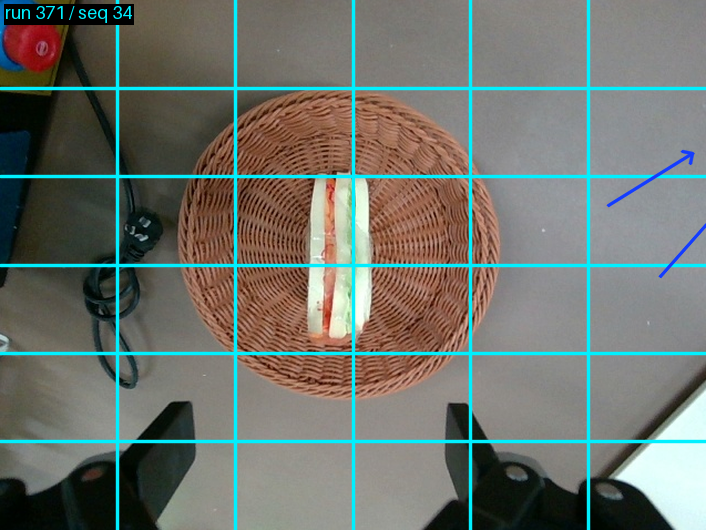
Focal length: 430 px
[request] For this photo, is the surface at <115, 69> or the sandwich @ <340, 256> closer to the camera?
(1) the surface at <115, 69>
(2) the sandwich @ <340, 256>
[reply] 2
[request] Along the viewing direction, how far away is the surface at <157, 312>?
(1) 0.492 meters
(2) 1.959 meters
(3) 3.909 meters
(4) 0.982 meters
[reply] 1
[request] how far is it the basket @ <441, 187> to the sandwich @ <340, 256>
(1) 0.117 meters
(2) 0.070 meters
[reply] 1
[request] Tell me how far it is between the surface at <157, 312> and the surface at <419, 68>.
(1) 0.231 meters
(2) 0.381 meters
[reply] 2
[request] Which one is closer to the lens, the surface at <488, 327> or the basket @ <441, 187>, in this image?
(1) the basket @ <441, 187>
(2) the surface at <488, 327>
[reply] 1
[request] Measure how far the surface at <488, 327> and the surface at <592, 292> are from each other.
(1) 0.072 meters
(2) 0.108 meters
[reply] 2
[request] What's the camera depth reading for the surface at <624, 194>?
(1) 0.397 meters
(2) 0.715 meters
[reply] 1
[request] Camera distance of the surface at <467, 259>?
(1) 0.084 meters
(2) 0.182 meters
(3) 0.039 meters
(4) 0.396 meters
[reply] 4
